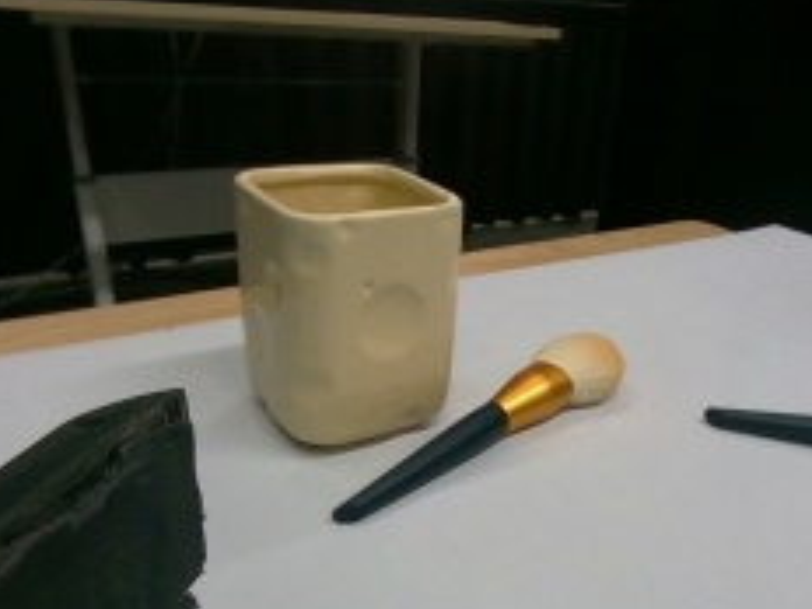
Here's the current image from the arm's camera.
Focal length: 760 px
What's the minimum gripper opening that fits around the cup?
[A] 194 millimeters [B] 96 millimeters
[B] 96 millimeters
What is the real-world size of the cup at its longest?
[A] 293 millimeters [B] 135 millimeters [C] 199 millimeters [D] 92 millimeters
[B] 135 millimeters
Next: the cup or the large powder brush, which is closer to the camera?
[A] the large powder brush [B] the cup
[B] the cup
